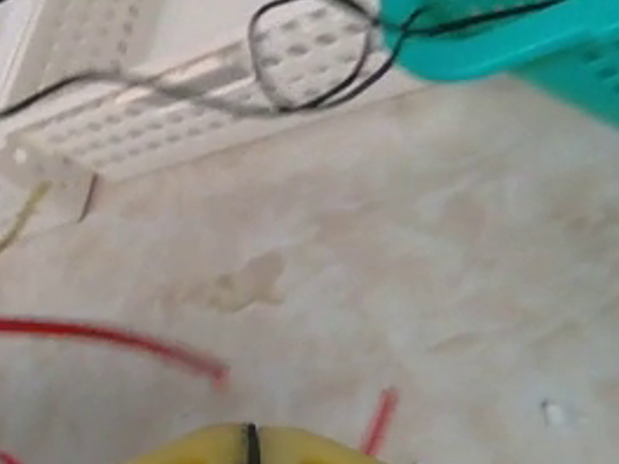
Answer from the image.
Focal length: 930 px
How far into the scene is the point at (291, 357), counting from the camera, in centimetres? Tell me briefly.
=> The point at (291, 357) is at a depth of 39.0 cm.
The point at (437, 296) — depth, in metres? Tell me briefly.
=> Along the camera's viewing axis, the point at (437, 296) is 0.359 m out.
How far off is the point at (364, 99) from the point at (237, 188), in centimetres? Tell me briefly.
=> The point at (237, 188) and the point at (364, 99) sit about 8.2 cm from each other.
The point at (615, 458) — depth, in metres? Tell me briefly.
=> From the viewpoint of this photo, the point at (615, 458) is 0.292 m away.
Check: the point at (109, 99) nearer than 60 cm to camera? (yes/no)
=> Yes.
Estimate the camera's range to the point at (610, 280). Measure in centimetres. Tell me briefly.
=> The point at (610, 280) sits 31.8 cm from the camera.
